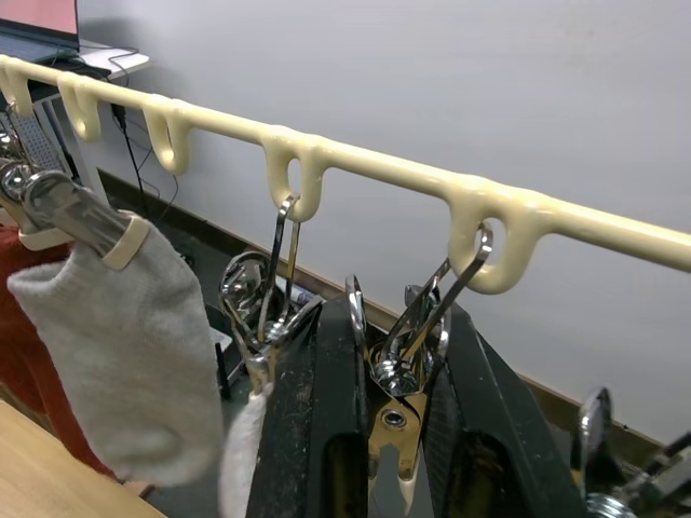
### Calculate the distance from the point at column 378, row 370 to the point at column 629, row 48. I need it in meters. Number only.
0.722

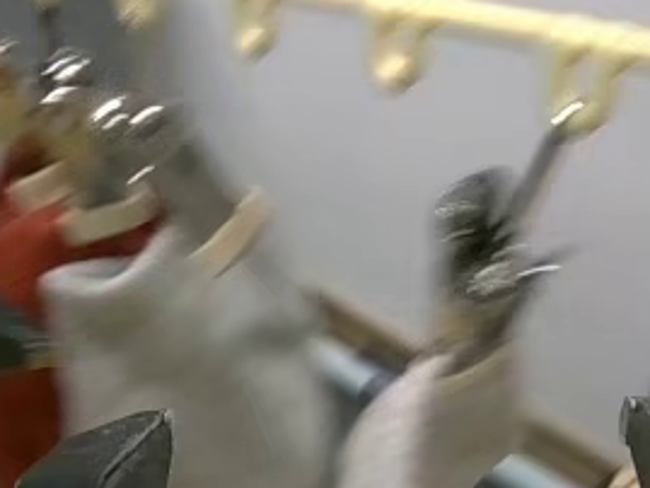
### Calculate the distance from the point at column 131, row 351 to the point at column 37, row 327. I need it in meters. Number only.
0.084

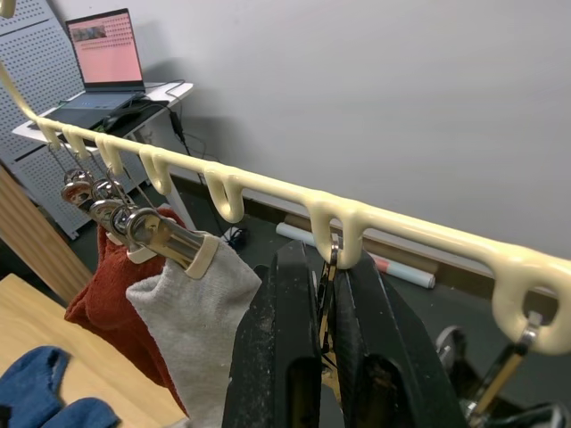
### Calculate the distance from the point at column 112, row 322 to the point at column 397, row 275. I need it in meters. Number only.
1.038

